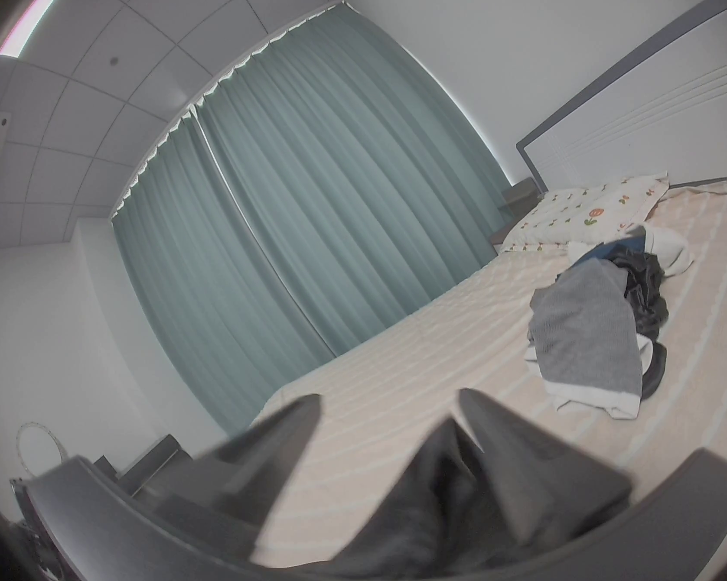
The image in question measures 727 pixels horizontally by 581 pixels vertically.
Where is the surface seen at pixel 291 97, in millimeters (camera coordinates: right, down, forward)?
(-577, -1434, 1320)

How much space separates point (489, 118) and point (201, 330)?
2.684m

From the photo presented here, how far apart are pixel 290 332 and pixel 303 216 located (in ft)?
2.729

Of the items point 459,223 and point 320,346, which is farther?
point 320,346

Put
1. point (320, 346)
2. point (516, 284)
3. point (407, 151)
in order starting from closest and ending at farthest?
point (516, 284) < point (407, 151) < point (320, 346)

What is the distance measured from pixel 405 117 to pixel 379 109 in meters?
0.187

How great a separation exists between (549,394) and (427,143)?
1.547 meters

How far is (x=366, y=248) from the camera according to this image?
1456 mm

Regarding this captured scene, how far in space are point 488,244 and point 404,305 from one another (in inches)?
27.93

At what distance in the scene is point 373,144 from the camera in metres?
1.328

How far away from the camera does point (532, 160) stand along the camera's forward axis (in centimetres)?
88.3

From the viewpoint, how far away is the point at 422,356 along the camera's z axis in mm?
672

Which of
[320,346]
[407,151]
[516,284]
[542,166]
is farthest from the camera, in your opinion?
[320,346]

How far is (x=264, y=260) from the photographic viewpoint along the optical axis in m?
1.556

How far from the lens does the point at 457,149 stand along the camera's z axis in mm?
1274

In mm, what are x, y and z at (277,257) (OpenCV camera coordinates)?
(-614, -231, 1541)

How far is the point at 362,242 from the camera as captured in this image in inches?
57.22

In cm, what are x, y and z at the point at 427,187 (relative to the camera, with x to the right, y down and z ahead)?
(41.0, -67.2, 134.2)

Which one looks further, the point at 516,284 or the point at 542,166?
the point at 542,166

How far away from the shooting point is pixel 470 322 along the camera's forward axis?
2.185ft

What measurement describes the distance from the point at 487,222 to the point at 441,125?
0.754 metres

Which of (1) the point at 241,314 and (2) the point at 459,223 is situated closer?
(2) the point at 459,223

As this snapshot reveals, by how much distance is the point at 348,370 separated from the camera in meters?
0.968
